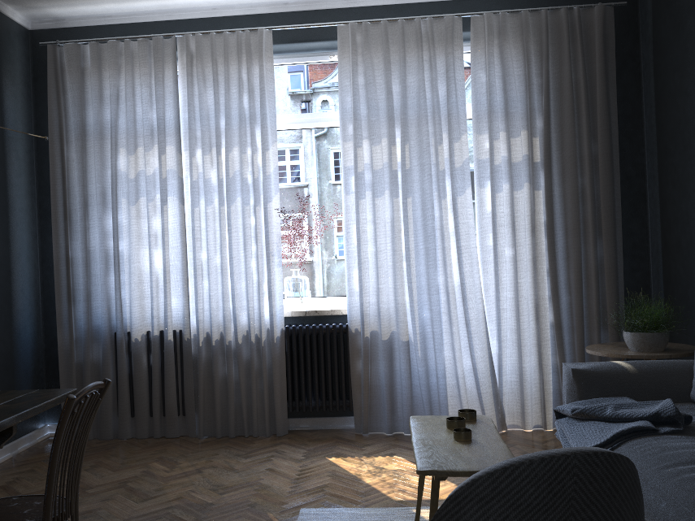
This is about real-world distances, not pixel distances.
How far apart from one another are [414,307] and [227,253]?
131 cm

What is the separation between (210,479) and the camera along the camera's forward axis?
397 cm

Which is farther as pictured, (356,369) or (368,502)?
(356,369)

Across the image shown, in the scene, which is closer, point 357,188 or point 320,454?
point 320,454

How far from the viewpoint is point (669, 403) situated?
305cm

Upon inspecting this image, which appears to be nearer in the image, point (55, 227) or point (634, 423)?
point (634, 423)

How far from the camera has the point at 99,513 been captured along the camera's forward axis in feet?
11.5

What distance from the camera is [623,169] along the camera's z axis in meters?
4.97

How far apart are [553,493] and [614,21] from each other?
438cm

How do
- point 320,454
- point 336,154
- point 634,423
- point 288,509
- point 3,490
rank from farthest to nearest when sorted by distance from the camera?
point 336,154 → point 320,454 → point 3,490 → point 288,509 → point 634,423

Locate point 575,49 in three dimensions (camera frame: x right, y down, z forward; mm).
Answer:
(1501, -1390, 4801)

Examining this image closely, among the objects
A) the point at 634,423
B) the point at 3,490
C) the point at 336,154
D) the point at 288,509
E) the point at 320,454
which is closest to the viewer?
the point at 634,423

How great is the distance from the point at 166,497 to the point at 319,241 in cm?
221

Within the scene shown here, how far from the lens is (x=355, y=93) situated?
4824 millimetres

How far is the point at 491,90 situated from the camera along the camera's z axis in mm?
4784

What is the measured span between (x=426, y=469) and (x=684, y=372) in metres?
2.01

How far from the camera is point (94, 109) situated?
494 centimetres

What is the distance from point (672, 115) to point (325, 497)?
3.09 metres

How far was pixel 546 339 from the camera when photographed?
478 cm

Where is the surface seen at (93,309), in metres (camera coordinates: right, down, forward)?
(-1.78, 0.34, 5.00)

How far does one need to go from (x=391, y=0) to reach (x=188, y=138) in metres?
1.70

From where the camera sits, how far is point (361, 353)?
4885mm

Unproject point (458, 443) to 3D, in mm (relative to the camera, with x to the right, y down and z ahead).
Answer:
(379, 624, 2477)
